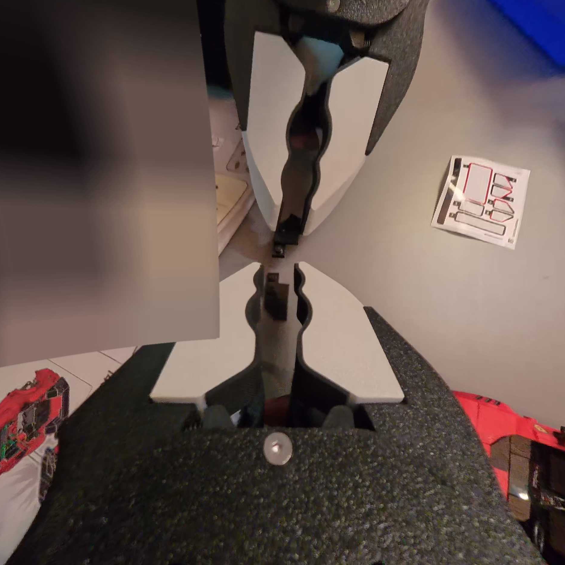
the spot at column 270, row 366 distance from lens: 15 centimeters.
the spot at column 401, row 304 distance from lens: 16 centimeters.
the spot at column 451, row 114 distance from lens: 20 centimeters.
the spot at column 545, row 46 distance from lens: 19 centimeters.
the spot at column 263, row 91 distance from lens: 12 centimeters.
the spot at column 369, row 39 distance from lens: 12 centimeters.
